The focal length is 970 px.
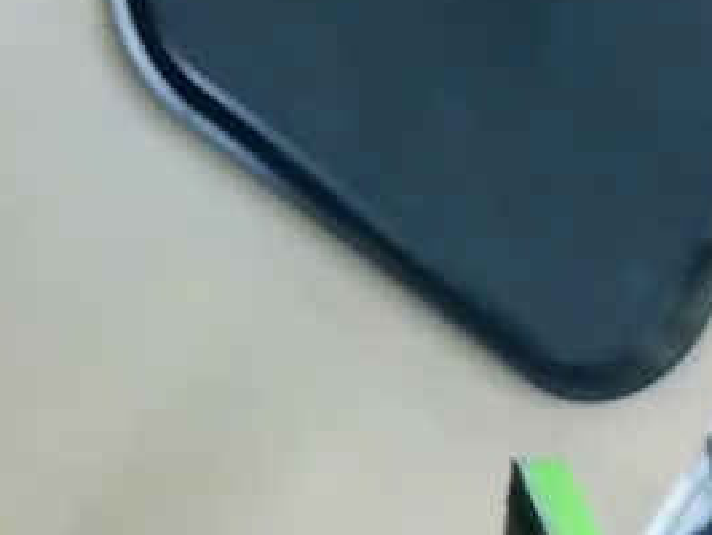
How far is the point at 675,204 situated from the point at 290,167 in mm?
159

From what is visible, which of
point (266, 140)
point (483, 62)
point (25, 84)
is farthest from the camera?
point (483, 62)

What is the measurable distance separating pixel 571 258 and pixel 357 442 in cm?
10.3

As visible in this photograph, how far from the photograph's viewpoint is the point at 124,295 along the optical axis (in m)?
0.300

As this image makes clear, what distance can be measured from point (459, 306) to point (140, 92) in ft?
0.421

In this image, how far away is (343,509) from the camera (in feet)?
1.092

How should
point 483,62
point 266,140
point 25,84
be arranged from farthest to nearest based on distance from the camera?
1. point 483,62
2. point 266,140
3. point 25,84

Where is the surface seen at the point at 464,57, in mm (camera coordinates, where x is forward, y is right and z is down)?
(334, 39, -72)

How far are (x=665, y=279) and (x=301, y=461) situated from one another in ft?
0.518

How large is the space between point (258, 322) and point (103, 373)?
5.3 centimetres

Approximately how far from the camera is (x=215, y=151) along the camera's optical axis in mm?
305

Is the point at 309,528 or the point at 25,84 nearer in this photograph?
the point at 25,84

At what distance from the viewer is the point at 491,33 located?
0.337 meters

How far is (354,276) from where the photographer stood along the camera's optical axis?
1.072 ft

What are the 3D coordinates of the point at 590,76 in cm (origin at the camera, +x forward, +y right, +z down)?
(35.3, 8.9, -6.9)

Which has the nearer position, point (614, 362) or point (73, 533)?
point (73, 533)

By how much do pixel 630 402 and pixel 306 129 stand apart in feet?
0.552

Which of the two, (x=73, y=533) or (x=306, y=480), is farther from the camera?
(x=306, y=480)

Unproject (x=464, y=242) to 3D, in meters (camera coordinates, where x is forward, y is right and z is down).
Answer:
(0.338, 0.038, -0.008)

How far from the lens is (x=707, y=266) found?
1.219 ft

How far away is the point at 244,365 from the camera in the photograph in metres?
0.316

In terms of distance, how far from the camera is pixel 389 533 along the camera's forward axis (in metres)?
0.340

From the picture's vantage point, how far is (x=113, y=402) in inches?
11.87
